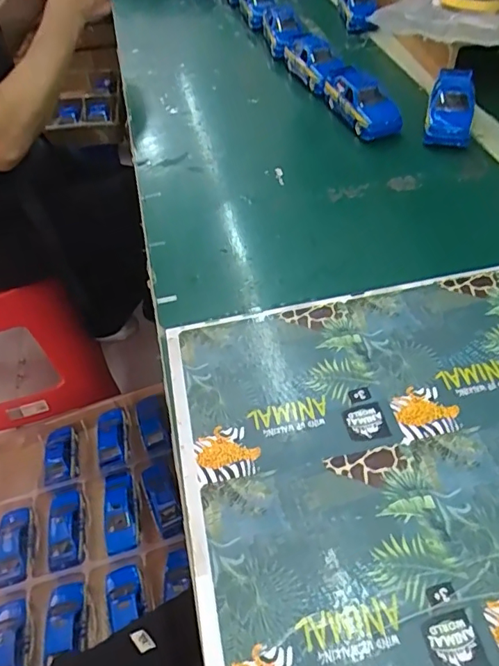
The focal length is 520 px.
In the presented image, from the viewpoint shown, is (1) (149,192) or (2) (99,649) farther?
(1) (149,192)

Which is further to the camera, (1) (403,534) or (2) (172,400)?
(2) (172,400)

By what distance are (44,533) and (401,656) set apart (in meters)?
0.667

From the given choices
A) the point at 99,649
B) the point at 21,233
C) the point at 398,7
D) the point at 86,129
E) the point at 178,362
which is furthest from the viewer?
the point at 86,129

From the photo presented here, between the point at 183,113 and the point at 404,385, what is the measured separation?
0.482m

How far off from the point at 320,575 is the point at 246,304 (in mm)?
224

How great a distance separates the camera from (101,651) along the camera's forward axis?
481 millimetres

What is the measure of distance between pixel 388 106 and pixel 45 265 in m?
0.597

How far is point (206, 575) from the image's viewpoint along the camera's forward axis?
12.22 inches

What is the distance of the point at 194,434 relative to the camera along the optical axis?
372 mm

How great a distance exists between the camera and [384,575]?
30.3 cm

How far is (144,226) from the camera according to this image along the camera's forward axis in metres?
0.529

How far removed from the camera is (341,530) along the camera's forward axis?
0.321 metres

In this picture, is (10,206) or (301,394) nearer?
(301,394)

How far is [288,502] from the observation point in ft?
1.101

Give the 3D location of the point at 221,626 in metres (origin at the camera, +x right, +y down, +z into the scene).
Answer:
(-0.016, 0.165, 0.293)

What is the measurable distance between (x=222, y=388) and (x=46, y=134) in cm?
89.1

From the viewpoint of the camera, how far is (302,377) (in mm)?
398

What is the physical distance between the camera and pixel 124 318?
108.3 centimetres

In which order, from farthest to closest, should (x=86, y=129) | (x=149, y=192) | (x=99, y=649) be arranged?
(x=86, y=129), (x=149, y=192), (x=99, y=649)

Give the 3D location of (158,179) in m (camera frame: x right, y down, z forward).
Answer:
(-0.104, -0.175, 0.592)

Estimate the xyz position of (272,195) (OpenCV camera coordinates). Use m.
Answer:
(0.025, -0.146, 0.553)

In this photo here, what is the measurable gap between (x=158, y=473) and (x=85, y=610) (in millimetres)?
212
